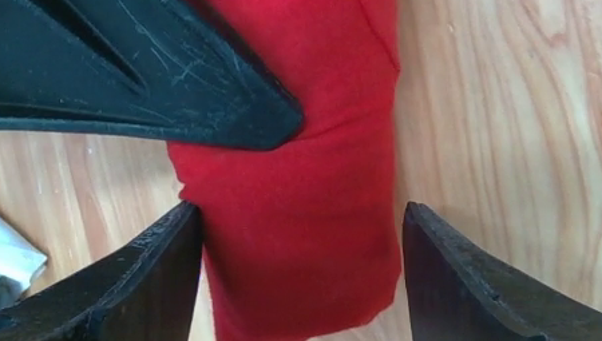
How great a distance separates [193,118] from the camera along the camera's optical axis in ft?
0.437

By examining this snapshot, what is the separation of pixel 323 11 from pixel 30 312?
0.087 meters

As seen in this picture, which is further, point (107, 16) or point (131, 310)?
point (107, 16)

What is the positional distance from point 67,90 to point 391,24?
7.7 centimetres

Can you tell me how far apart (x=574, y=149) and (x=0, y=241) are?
0.249 meters

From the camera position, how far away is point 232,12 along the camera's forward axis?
0.132 metres

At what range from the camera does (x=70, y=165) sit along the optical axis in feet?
0.822

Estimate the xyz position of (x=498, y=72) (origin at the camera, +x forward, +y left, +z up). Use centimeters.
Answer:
(15.3, -5.3, 2.6)

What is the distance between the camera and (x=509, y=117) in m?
0.154

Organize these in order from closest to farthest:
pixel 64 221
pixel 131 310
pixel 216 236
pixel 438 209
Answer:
pixel 131 310 → pixel 216 236 → pixel 438 209 → pixel 64 221

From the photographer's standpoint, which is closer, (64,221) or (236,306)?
(236,306)

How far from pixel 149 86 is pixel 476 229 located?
97 mm

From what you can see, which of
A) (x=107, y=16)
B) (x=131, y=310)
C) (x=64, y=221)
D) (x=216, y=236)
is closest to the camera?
(x=131, y=310)

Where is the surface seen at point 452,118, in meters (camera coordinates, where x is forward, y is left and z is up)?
(0.162, -0.043, 0.015)

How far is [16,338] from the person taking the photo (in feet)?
0.214

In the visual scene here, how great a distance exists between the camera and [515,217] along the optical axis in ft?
0.515

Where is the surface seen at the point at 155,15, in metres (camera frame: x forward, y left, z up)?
(0.122, 0.031, 0.033)

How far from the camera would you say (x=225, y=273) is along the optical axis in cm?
14.9

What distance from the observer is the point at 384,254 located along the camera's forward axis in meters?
0.152

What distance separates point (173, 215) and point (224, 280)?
3.1 cm

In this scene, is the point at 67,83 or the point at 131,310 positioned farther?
the point at 67,83

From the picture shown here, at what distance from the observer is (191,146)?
0.475ft

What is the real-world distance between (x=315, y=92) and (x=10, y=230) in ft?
0.672
